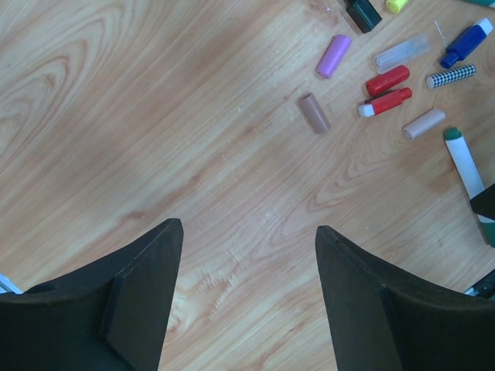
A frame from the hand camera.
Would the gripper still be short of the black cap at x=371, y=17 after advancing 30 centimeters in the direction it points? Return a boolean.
false
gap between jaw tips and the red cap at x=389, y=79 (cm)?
17.8 centimeters, roughly.
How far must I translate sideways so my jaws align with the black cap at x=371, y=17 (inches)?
Probably 3.3 inches to the right.
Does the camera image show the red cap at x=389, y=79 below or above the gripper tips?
The red cap at x=389, y=79 appears above the gripper tips in the camera image.
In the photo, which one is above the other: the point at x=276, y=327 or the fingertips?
The fingertips appear above the point at x=276, y=327 in the photo.
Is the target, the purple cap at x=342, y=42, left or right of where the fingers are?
Right!
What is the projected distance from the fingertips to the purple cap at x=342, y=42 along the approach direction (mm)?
Close to 155 millimeters.
